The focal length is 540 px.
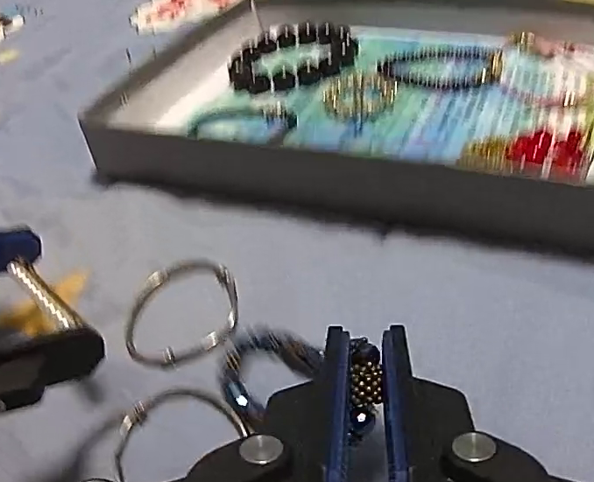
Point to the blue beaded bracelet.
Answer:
[362,385]

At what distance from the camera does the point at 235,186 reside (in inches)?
9.45

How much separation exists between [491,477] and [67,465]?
0.507 feet

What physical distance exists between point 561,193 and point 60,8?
1.941ft

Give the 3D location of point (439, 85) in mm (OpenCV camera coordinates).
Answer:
(79, -88, 288)

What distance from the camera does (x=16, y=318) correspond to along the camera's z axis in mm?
219

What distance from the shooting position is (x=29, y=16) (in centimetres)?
55.7

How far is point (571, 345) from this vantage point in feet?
0.50

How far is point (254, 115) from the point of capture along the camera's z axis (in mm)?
300

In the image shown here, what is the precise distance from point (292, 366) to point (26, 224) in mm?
176

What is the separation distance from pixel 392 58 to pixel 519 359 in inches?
9.00

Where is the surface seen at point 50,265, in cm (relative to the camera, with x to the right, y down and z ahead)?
(-11.8, 1.3, 23.8)

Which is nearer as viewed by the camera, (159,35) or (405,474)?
(405,474)

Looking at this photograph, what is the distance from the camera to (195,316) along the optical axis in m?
0.20

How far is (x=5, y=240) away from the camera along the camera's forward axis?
0.634 feet

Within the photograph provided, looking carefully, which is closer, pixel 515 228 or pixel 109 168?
pixel 515 228

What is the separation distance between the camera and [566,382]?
0.14m

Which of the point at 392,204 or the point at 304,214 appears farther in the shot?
the point at 304,214
